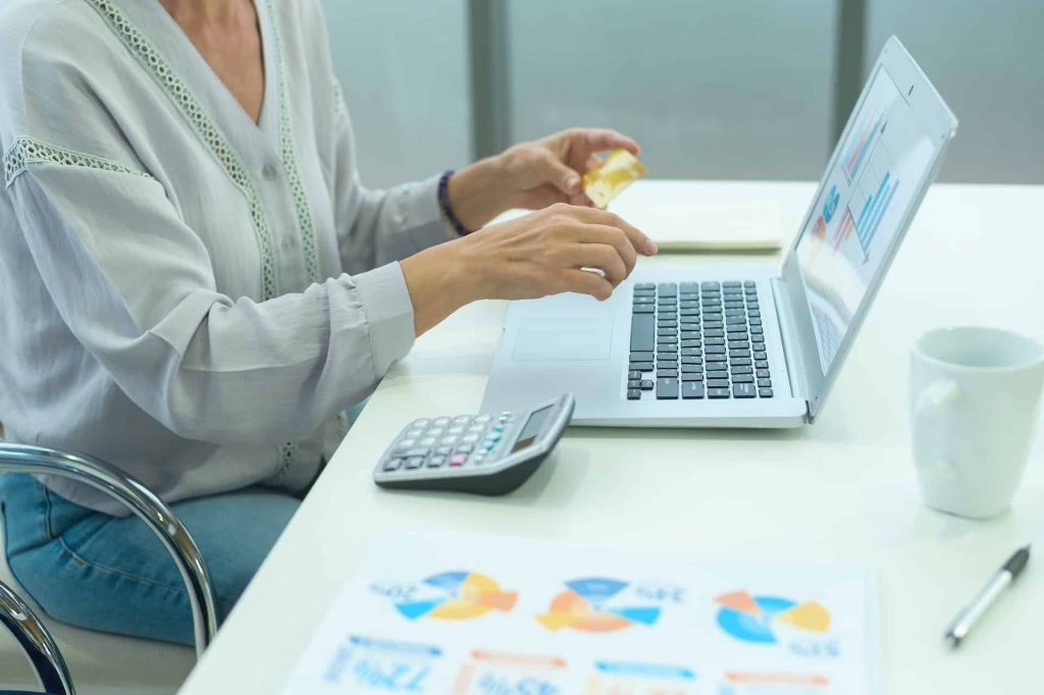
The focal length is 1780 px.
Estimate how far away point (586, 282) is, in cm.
123.6
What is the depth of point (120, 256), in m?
1.206
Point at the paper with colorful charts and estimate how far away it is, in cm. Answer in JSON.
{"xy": [588, 623], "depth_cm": 96.5}
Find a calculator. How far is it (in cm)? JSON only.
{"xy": [474, 449], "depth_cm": 110.6}
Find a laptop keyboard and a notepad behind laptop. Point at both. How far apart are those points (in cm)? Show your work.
Laptop keyboard: pixel (697, 342), depth ≈ 127.0 cm
Notepad behind laptop: pixel (705, 223), depth ≈ 156.6 cm
Gap across the image ≈ 11.2 cm
Depth gap = 156.6 - 127.0 = 29.6 cm
Straight-line distance = sqrt(gap across the image^2 + depth gap^2) = sqrt(11.2^2 + 29.6^2) = 31.6 cm
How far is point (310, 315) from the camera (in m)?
1.229
